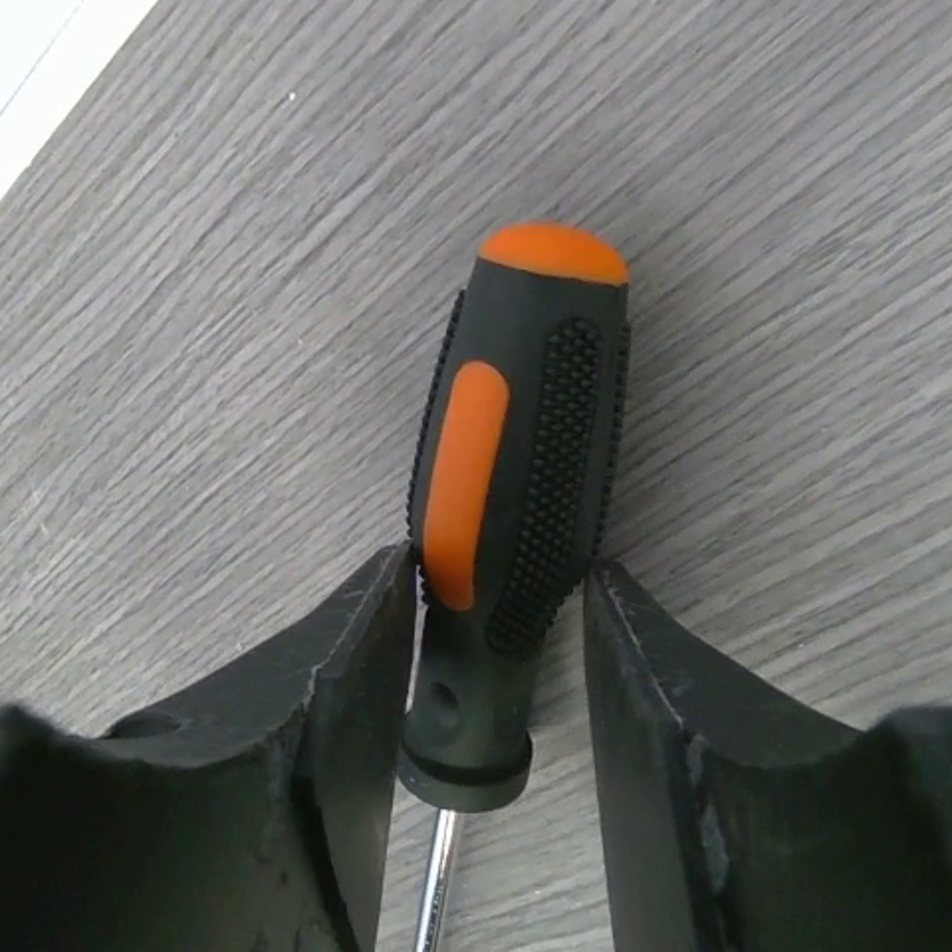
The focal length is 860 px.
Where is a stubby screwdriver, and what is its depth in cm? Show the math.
Position in the image: (512, 476)
Opposite edges: (450, 809), (560, 224)
Size in the image = √((560 − 450)² + (809 − 224)²) = 595 px
Physical size ≈ 9.8 cm
Distance = focal length × physical size ÷ size in the image = 860 × 9.8 ÷ 595 = 14.2 cm
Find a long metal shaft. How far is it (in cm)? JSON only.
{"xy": [443, 853], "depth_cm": 17.4}
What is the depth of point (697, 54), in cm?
13.1
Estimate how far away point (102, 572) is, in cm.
20.1
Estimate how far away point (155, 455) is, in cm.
18.7
